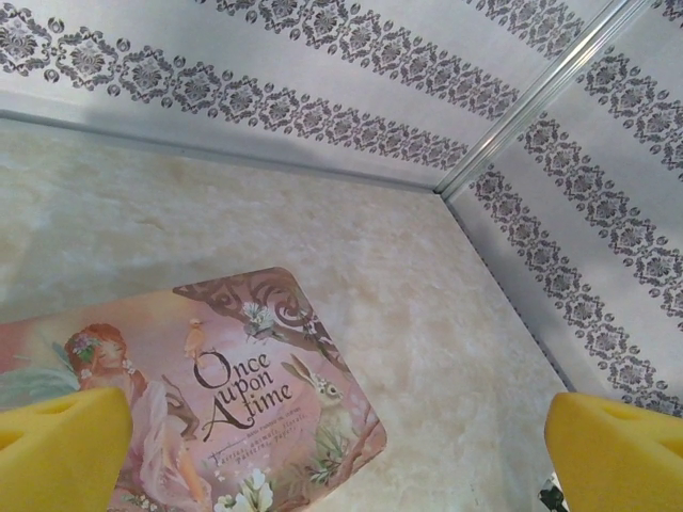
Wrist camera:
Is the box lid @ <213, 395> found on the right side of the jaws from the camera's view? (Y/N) N.
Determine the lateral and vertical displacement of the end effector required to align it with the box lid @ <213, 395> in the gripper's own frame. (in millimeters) left 83 and down 133
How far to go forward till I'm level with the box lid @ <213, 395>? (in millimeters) 142
